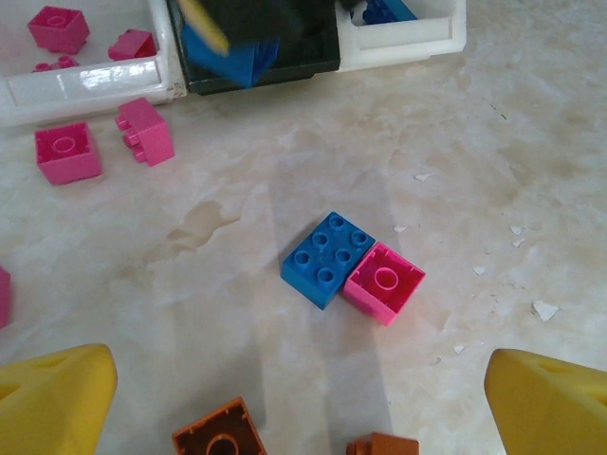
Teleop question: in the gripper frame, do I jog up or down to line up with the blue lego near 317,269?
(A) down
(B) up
A
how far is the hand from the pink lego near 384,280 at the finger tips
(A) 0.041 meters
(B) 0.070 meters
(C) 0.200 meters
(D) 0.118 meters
D
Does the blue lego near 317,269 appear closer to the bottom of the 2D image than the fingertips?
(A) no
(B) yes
A
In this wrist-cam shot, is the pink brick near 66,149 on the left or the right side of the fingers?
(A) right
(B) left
B
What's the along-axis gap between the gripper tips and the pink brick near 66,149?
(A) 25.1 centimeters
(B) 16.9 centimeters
B
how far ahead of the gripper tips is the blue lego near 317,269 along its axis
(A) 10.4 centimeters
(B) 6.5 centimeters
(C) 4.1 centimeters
A
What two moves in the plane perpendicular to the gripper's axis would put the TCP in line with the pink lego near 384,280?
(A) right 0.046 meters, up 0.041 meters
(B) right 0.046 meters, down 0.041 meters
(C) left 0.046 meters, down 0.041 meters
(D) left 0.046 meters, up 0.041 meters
B
